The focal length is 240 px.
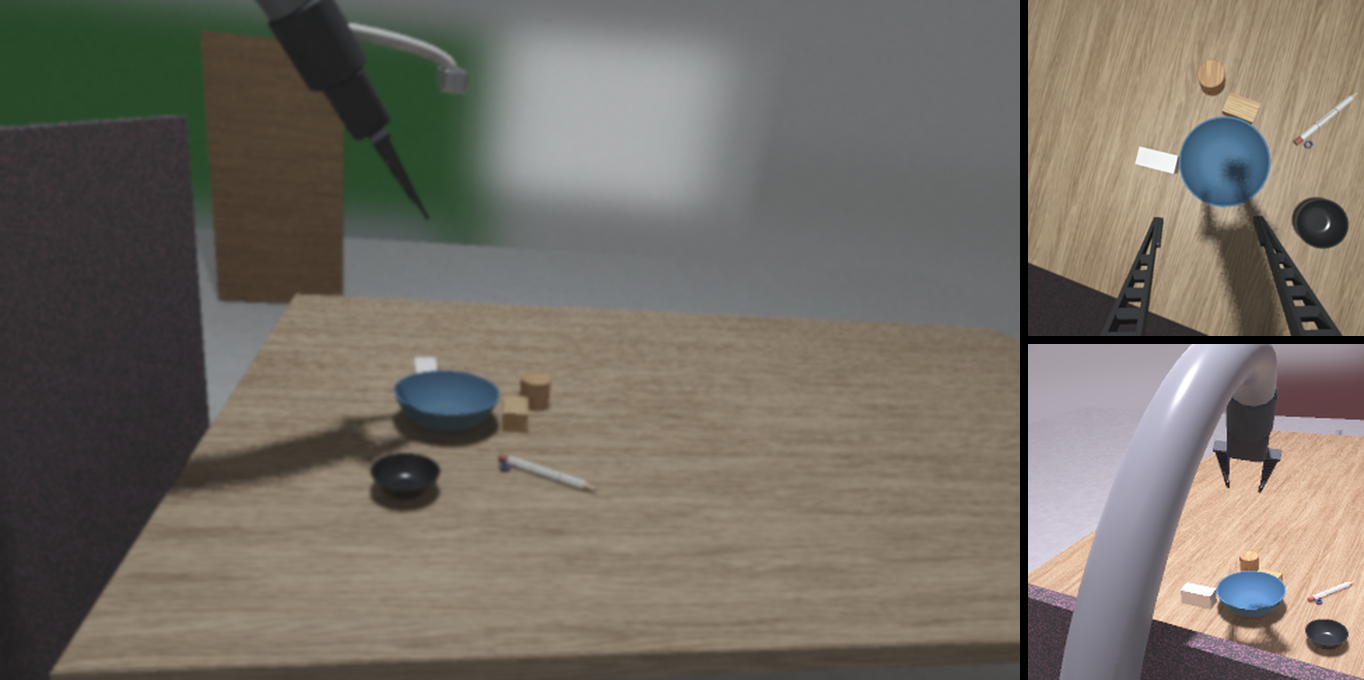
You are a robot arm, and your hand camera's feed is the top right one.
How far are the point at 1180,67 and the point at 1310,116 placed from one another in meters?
0.25

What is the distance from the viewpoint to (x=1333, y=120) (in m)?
0.41

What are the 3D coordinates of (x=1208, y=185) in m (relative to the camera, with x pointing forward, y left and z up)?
(0.424, -0.023, -0.031)

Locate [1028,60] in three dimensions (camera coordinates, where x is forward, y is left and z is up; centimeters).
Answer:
(49.7, 35.8, 22.9)

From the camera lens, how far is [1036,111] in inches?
19.31

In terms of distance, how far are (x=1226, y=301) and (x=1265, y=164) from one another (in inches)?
10.06

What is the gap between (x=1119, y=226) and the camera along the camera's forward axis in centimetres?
45.7

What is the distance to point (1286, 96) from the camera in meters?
0.42

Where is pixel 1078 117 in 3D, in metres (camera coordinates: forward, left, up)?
(0.476, 0.240, 0.103)

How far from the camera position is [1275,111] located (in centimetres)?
42.3

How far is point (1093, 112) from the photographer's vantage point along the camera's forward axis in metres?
0.47

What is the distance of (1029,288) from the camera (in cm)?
69.7

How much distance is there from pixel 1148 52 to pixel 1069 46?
173 millimetres

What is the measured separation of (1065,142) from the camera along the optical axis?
479mm

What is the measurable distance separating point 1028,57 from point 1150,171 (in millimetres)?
367

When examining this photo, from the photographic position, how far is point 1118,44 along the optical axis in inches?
18.44

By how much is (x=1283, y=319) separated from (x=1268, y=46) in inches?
18.99
